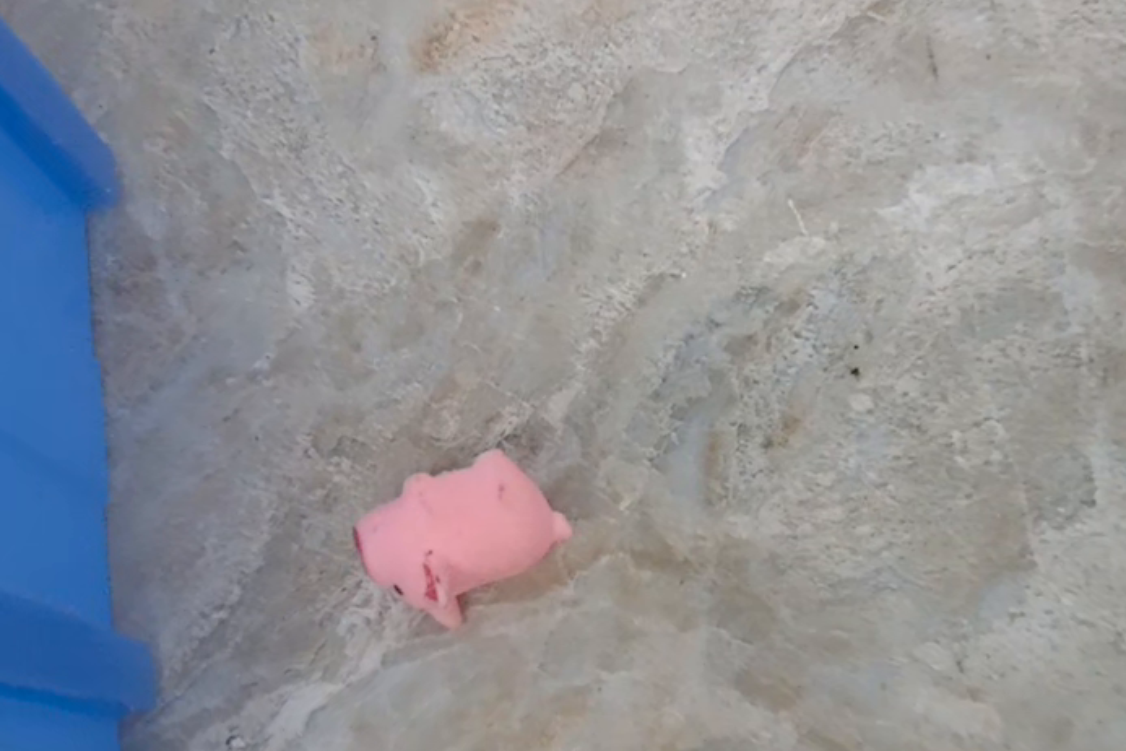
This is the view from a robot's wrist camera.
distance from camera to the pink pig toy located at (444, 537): 250 mm
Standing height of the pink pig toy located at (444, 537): 32 mm
